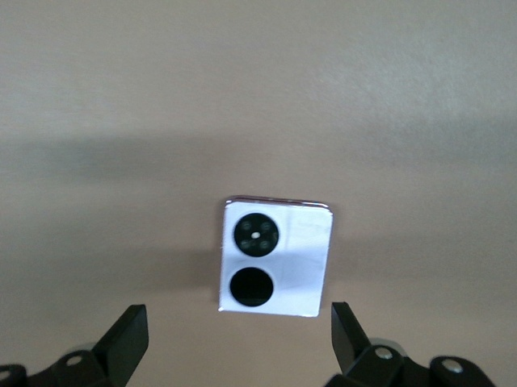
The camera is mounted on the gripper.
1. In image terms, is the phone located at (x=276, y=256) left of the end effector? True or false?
false
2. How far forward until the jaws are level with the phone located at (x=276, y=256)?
50 millimeters
